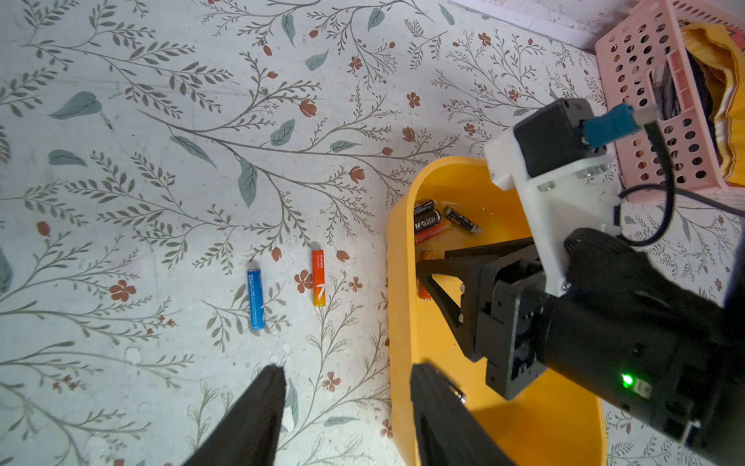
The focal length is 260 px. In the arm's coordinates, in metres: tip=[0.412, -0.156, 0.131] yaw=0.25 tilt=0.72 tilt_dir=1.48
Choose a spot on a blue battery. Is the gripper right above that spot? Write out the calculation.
Blue battery: pixel (256, 301)
Spot straight below the gripper: (313, 327)
Gap right in the image ≈ -0.045 m
Gap up in the image ≈ 0.021 m
Image right, in the arm's axes = (cos(yaw), sin(yaw)) = (cos(0.25), sin(0.25)) = (0.969, 0.247)
Image up, in the arm's axes = (-sin(yaw), cos(yaw)) = (-0.247, 0.969)
Move = gap right × image right + gap up × image up = -0.045 × (0.969, 0.247) + 0.021 × (-0.247, 0.969) = (-0.049, 0.009) m
Target = tip + move = (0.412, -0.156) + (-0.049, 0.009) = (0.363, -0.147) m
Distance to move = √((-0.049)² + 0.009²) = 0.050 m
Lined up (within 0.02 m)? 0.050 ≥ 0.02, so no
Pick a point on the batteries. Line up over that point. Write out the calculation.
Batteries: pixel (427, 219)
Spot straight below the gripper: (313, 327)
Gap right in the image ≈ 0.103 m
Gap up in the image ≈ 0.089 m
Image right, in the arm's axes = (cos(yaw), sin(yaw)) = (cos(0.25), sin(0.25)) = (0.969, 0.247)
Image up, in the arm's axes = (-sin(yaw), cos(yaw)) = (-0.247, 0.969)
Move = gap right × image right + gap up × image up = 0.103 × (0.969, 0.247) + 0.089 × (-0.247, 0.969) = (0.078, 0.112) m
Target = tip + move = (0.412, -0.156) + (0.078, 0.112) = (0.490, -0.044) m
Distance to move = √(0.078² + 0.112²) = 0.136 m
Lined up already (within 0.02 m)? 0.136 ≥ 0.02, so no
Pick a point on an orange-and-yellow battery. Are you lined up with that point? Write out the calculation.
Orange-and-yellow battery: pixel (319, 279)
Spot straight below the gripper: (313, 327)
Gap right in the image ≈ 0.001 m
Gap up in the image ≈ 0.037 m
Image right, in the arm's axes = (cos(yaw), sin(yaw)) = (cos(0.25), sin(0.25)) = (0.969, 0.247)
Image up, in the arm's axes = (-sin(yaw), cos(yaw)) = (-0.247, 0.969)
Move = gap right × image right + gap up × image up = 0.001 × (0.969, 0.247) + 0.037 × (-0.247, 0.969) = (-0.008, 0.036) m
Target = tip + move = (0.412, -0.156) + (-0.008, 0.036) = (0.404, -0.120) m
Distance to move = √((-0.008)² + 0.036²) = 0.037 m
Lined up (within 0.02 m)? 0.037 ≥ 0.02, so no
